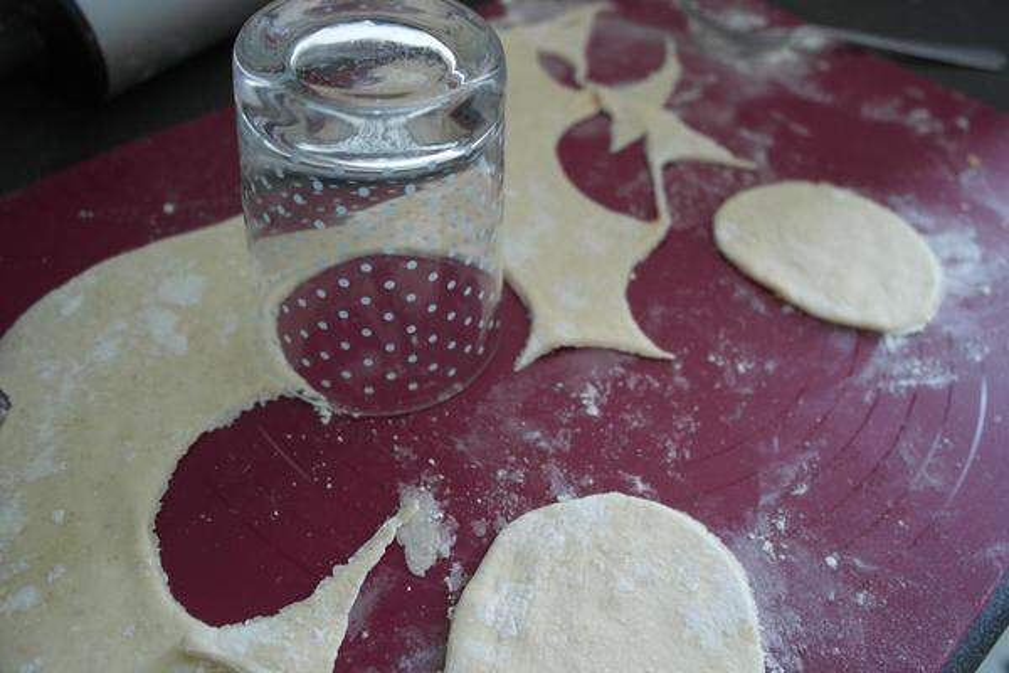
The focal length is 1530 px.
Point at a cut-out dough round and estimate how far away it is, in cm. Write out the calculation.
Position in the image: (833, 254)
Edges: (718, 209), (940, 298)
Size in pixels = sqrt((940 - 718)^2 + (298 - 209)^2) = 239 px
Actual size ≈ 8.0 cm
Depth = focal length * actual size / size in pixels = 1530 * 8.0 / 239 = 51.2 cm
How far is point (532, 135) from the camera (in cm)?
54.3
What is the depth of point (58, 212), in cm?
49.3
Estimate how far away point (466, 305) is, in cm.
45.7
